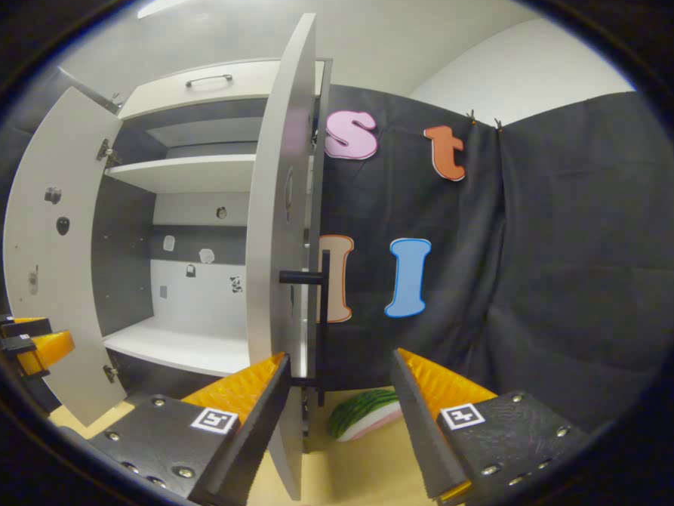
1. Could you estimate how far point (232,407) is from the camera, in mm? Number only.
77
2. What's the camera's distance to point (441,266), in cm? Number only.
76.3
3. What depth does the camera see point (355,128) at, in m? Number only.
0.706
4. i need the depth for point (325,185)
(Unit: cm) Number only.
70.4
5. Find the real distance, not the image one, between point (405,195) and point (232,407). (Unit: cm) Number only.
76.5
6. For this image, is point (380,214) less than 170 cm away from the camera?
Yep
